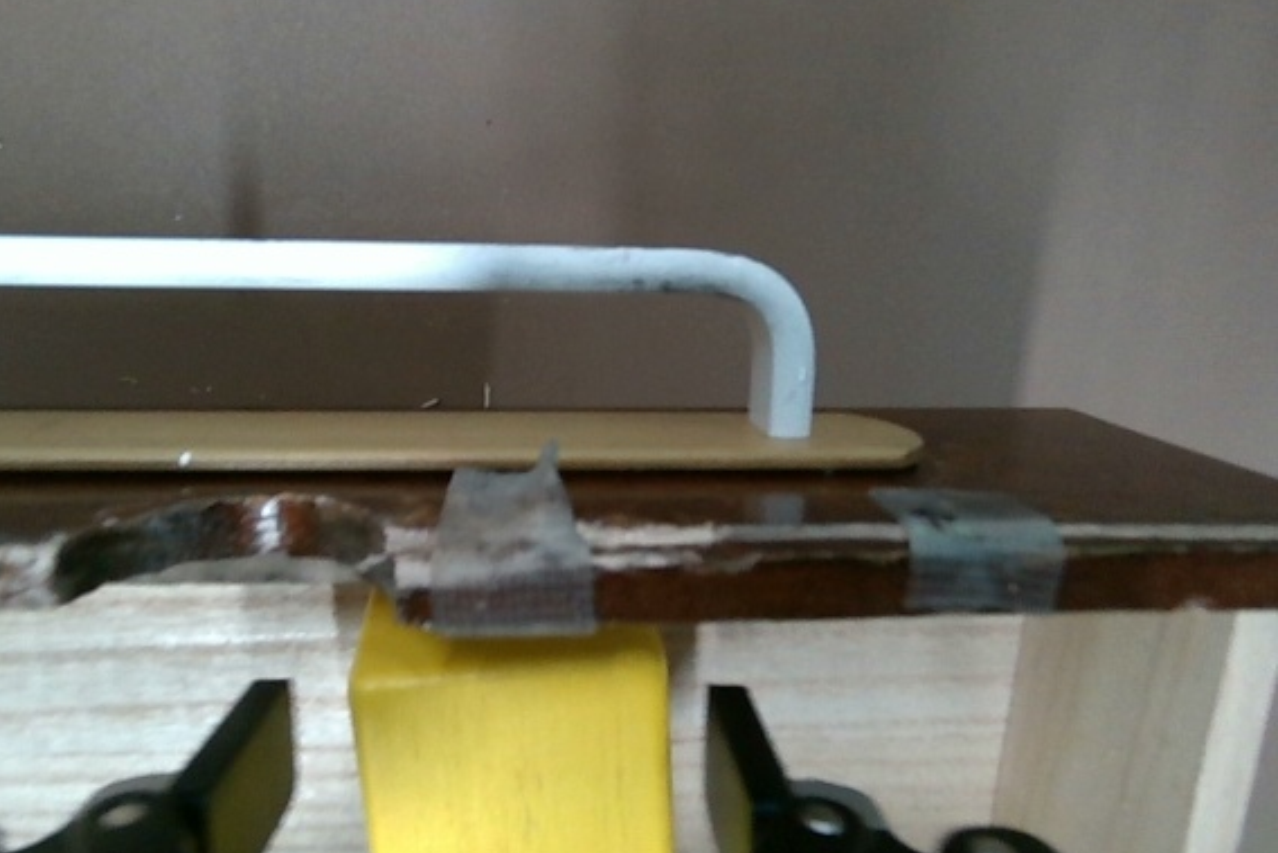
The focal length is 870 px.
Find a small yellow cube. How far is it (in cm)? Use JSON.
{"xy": [516, 777], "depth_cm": 13.7}
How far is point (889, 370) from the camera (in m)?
0.298
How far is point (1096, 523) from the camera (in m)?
0.116
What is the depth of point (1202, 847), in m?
0.150
